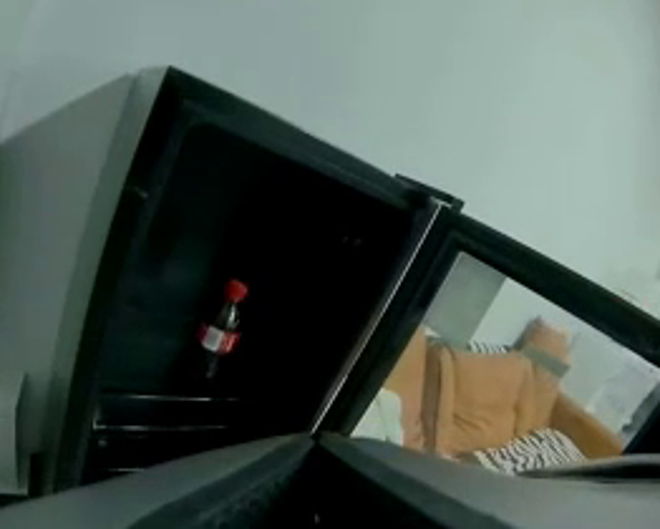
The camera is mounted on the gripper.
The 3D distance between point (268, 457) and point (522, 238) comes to 57.0 in.
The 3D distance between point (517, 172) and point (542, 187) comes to 7.8 in.
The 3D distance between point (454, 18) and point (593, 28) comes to 28.1 in.
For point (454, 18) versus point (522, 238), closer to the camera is point (454, 18).
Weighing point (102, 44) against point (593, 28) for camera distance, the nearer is point (102, 44).
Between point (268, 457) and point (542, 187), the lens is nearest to point (268, 457).
